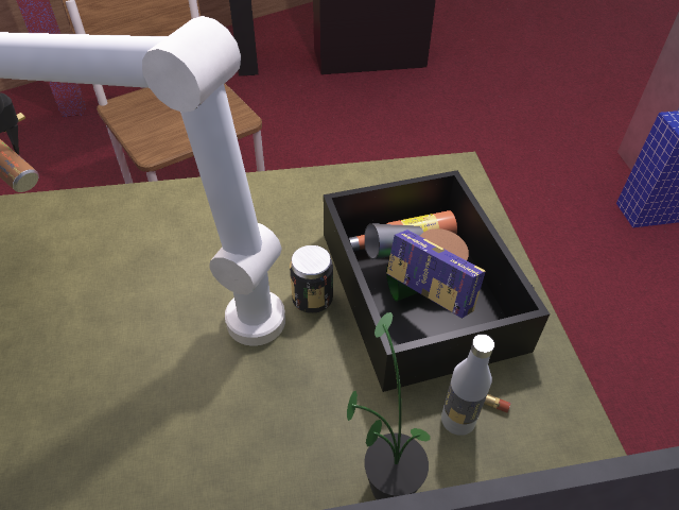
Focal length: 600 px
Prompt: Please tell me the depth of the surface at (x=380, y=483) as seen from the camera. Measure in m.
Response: 0.871

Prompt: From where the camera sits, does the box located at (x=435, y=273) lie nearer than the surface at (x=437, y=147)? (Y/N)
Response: Y

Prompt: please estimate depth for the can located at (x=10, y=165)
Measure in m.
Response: 1.143

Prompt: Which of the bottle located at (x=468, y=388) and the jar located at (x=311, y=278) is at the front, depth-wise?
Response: bottle

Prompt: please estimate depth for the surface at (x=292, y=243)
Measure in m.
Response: 1.308

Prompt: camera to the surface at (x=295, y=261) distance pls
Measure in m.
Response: 1.116

